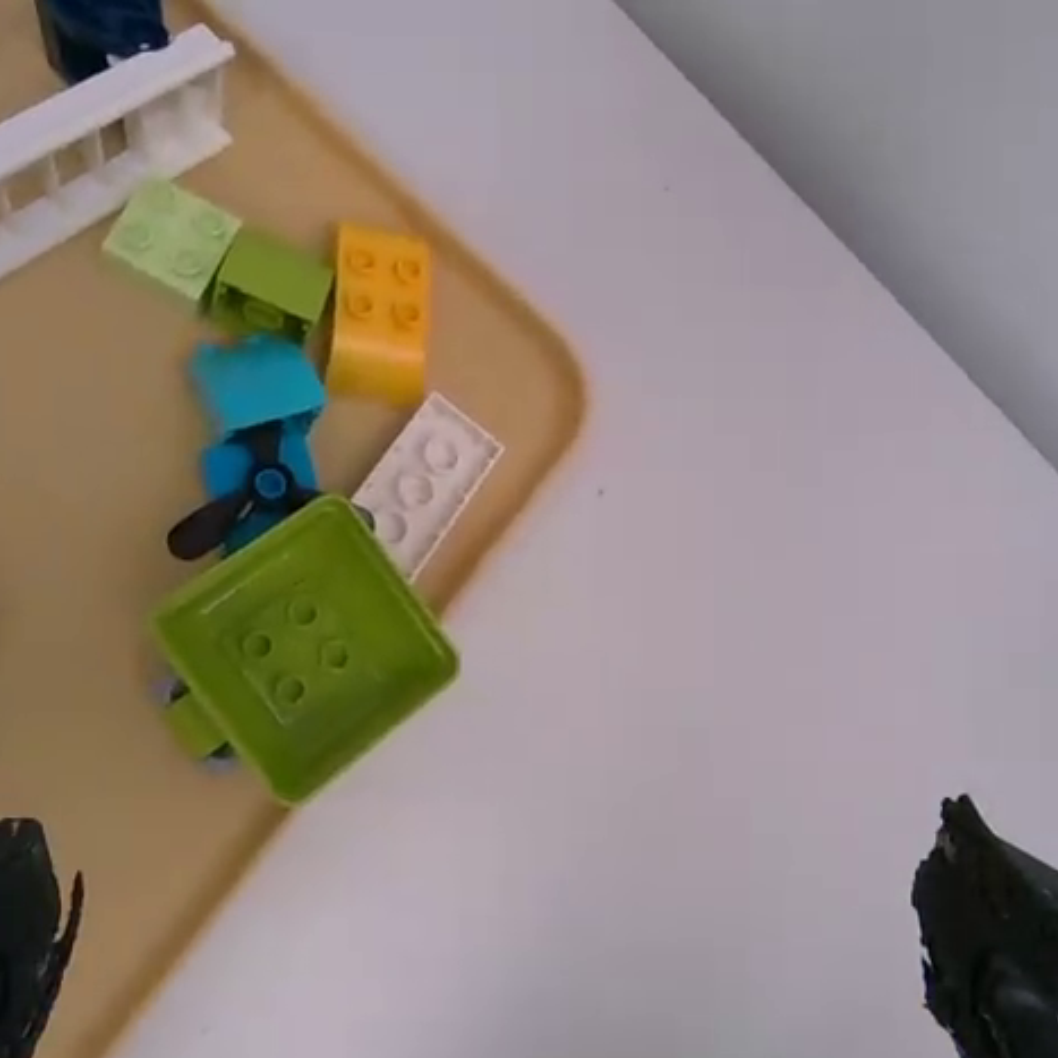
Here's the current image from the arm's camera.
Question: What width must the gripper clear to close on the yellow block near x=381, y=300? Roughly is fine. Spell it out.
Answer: thirty-one millimetres

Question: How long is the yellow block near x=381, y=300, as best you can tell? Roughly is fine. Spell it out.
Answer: fifty-six millimetres

